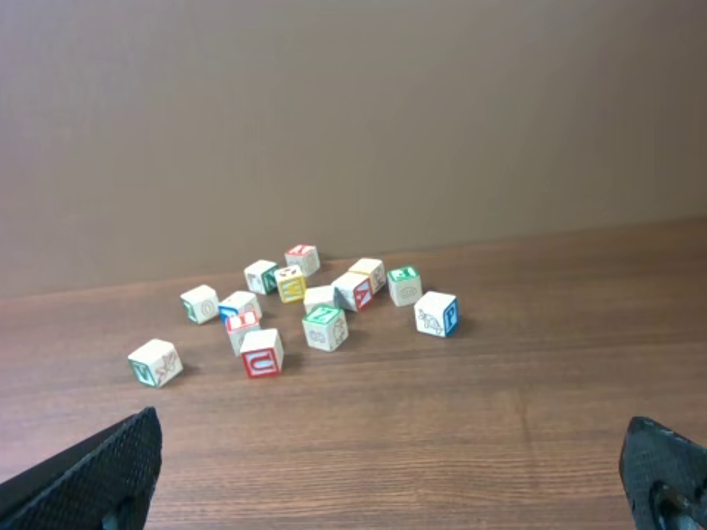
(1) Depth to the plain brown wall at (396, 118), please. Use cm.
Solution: 57.0
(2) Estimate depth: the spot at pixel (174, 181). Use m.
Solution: 0.635
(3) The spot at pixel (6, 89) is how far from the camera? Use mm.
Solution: 603
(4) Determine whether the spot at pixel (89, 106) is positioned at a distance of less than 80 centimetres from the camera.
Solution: Yep
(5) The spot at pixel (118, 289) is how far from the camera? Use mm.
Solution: 685
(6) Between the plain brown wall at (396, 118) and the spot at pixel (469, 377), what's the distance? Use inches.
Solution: 12.9
